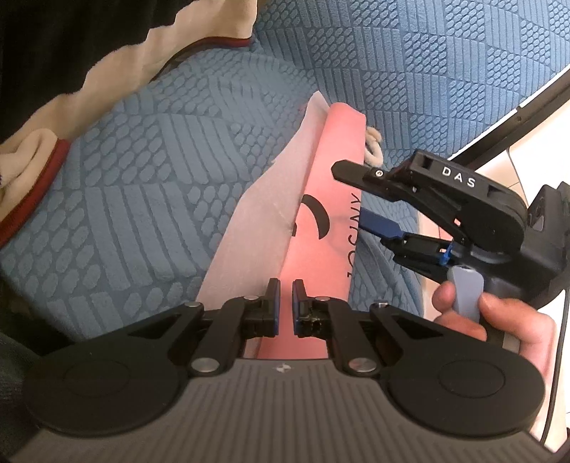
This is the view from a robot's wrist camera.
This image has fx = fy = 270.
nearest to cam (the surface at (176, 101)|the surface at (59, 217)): surface at (59, 217)
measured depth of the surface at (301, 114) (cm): 30
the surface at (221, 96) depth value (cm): 23
